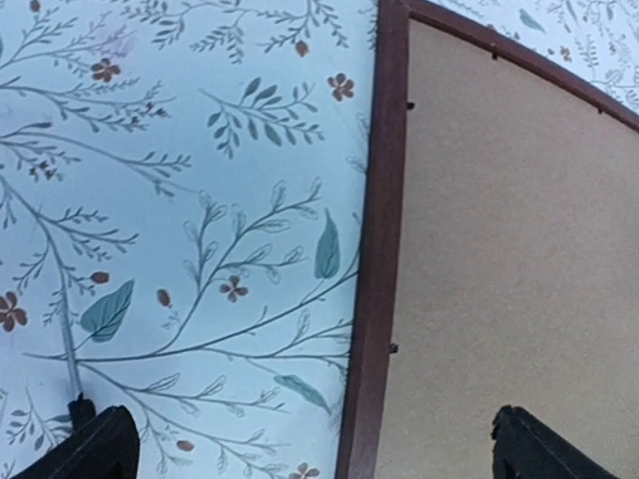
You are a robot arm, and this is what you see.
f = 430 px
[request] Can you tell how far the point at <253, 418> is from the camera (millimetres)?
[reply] about 193 mm
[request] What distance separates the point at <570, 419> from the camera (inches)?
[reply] about 10.2 in
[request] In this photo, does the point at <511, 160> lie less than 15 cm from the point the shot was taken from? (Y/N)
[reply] N
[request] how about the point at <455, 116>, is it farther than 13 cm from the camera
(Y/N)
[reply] Y
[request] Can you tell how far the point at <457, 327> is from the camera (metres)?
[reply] about 0.227 m
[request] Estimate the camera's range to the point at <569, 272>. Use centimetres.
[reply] about 26.6 cm
